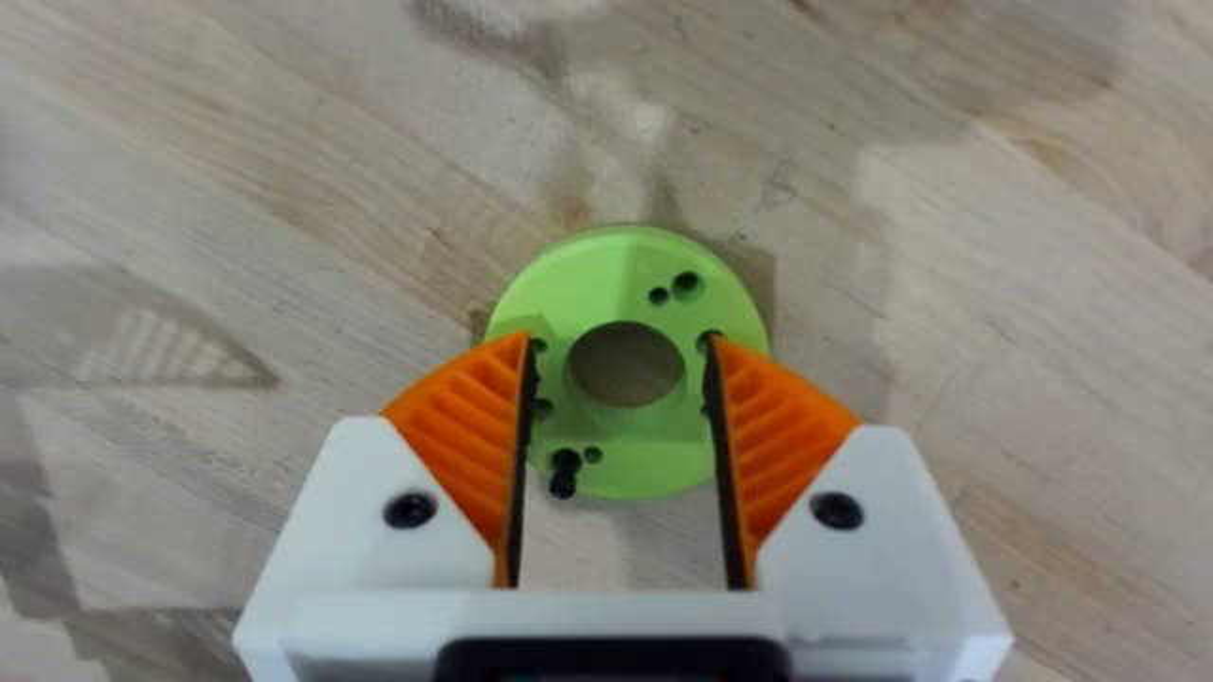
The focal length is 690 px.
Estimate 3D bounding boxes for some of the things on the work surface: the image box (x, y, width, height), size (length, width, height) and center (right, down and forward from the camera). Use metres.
- green plastic disc: [487, 225, 282, 275]; [0.086, 0.077, 0.020]; [0.010, 0.006, 0.218] m

